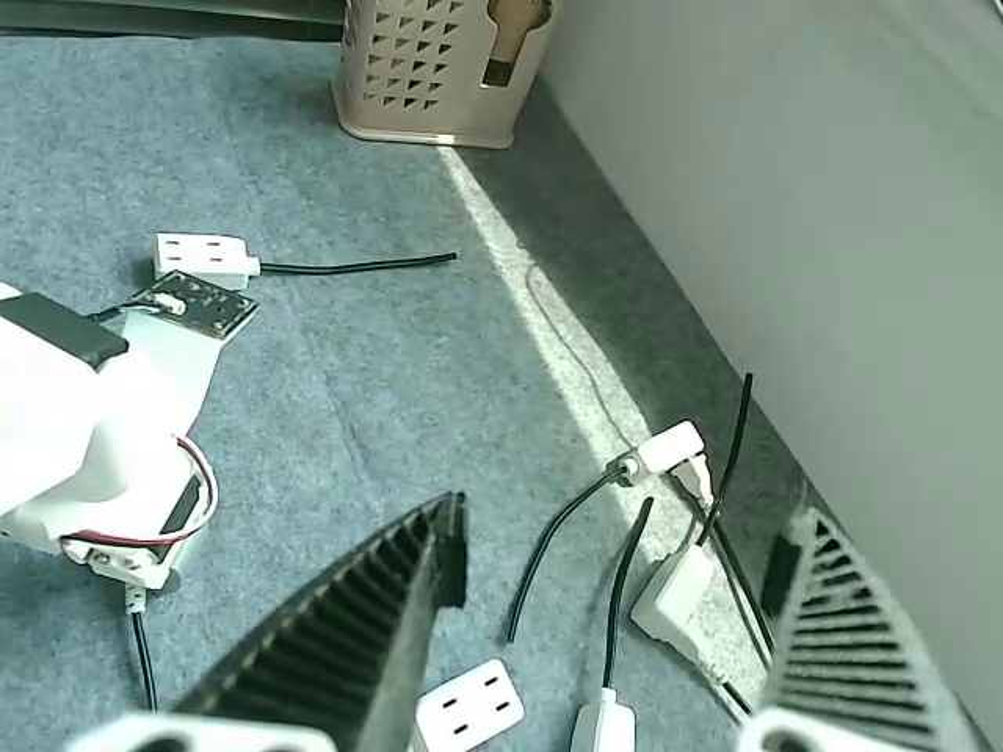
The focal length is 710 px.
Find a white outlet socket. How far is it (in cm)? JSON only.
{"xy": [472, 705], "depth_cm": 32.0}
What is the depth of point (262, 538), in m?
0.350
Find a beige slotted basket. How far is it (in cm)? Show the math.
Position in the image: (439, 69)
Opposite edges: (337, 74), (536, 74)
Apparent span = 536 − 337 = 199 px
Physical span ≈ 14.4 cm
Distance = focal length × physical span / apparent span = 710 × 14.4 / 199 = 51.4 cm
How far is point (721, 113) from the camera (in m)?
0.494
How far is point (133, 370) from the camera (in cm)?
22.6
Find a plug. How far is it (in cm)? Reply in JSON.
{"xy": [605, 727], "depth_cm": 32.9}
